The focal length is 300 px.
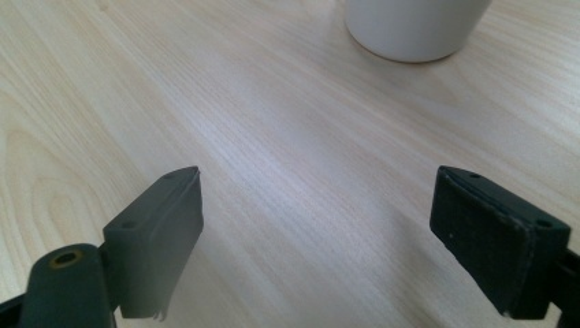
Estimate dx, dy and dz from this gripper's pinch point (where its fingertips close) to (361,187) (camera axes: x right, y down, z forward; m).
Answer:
(0.022, 0.002, 0.015)

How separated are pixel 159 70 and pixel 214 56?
0.03 metres

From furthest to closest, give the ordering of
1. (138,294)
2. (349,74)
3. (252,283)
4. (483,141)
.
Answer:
(349,74) > (483,141) > (252,283) > (138,294)

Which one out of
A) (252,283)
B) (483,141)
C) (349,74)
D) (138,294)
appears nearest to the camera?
(138,294)

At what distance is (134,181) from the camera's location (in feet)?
0.44

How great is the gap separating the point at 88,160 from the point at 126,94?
0.134 feet

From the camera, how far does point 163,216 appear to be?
7.0 centimetres

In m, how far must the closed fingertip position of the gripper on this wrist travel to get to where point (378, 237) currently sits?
0.03

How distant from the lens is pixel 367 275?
0.11 meters

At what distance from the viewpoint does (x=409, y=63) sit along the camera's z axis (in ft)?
0.51

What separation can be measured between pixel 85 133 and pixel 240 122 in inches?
3.08

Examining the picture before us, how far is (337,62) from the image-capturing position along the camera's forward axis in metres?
0.16

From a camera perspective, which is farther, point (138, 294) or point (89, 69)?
point (89, 69)

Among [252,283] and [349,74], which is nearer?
[252,283]

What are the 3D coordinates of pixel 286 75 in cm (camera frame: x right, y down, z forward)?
(-0.1, -4.7, 15.8)

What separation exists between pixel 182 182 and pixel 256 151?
2.22 inches

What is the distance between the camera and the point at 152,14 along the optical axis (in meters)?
0.19

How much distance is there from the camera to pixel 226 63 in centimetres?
16.5

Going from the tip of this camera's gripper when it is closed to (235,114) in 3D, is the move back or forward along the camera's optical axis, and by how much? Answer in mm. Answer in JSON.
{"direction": "forward", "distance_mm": 36}

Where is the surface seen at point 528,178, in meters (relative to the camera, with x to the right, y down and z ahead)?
(0.102, 0.006, 0.125)

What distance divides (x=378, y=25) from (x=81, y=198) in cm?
15.8

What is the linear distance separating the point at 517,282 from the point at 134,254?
0.08m

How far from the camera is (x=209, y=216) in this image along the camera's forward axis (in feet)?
0.41

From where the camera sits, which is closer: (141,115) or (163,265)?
(163,265)

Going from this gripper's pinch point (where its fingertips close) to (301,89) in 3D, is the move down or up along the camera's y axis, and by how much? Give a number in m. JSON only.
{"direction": "up", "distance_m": 0.047}

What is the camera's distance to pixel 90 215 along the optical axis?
0.13 m

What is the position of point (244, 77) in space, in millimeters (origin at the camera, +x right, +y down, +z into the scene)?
(-24, -47, 160)
